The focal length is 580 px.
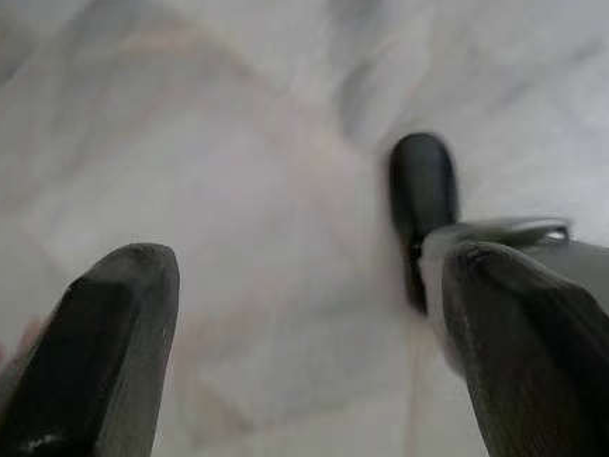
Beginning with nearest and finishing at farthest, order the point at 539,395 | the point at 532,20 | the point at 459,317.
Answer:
the point at 539,395 < the point at 459,317 < the point at 532,20

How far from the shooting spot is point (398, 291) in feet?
2.124

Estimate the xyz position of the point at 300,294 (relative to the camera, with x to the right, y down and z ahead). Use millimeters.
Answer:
(-6, 76, 653)

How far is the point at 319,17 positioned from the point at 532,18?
0.742 ft

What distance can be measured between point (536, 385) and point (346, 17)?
61.2cm

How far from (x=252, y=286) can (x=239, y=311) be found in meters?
0.033

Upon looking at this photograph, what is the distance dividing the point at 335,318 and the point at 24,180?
0.413 m

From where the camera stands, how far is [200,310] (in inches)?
26.02

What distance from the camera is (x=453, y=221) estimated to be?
619 millimetres

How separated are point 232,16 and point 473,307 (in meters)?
0.608

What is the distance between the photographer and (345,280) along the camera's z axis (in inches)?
25.55

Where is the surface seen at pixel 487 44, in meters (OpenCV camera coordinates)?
(0.196, -0.198, 0.622)

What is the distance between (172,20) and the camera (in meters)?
0.640

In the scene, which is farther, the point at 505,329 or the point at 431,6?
the point at 431,6

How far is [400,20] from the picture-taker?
0.625 m

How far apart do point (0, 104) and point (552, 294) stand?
0.770 m

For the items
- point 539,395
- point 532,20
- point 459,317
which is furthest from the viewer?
point 532,20

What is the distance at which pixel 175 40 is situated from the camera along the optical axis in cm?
64.1

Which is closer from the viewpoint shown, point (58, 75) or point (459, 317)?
point (459, 317)

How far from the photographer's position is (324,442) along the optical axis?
26.13 inches

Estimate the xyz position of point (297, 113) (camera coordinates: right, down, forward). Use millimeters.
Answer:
(-9, -129, 639)

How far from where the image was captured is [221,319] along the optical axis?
0.660 metres
